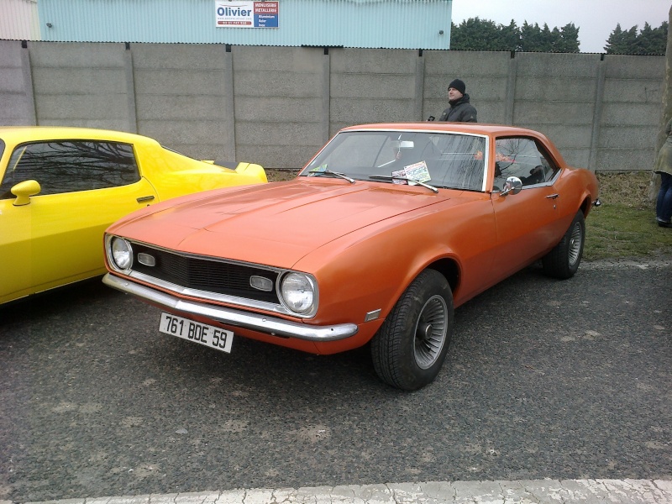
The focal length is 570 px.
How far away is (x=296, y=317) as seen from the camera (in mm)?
2596

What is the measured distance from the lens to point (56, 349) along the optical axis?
141 inches

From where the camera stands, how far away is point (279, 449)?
2.57 m

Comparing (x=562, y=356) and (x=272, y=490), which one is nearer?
(x=272, y=490)

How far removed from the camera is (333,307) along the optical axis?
101 inches

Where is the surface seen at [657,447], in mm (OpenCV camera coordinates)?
(1485, 903, 2625)

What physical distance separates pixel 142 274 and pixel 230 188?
1173mm

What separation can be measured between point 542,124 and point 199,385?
30.2 ft

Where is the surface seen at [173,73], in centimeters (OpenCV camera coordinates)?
(-281, -308, 980)

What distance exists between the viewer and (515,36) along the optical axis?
6794 cm

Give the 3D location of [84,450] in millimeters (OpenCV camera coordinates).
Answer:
(-1121, 885, 2531)

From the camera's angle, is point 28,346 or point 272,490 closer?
point 272,490

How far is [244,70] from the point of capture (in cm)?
989

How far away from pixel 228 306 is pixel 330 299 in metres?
0.55

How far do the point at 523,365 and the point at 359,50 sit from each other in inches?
307

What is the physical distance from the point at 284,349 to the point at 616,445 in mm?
1951

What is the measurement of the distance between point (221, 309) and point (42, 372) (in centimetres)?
130

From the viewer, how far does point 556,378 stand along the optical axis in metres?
3.33

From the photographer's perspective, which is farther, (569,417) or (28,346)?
(28,346)

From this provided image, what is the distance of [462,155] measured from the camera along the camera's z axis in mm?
3943

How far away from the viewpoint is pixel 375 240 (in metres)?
2.77

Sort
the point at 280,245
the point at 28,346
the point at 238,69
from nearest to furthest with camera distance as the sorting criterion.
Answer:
1. the point at 280,245
2. the point at 28,346
3. the point at 238,69

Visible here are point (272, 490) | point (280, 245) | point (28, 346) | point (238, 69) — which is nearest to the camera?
point (272, 490)
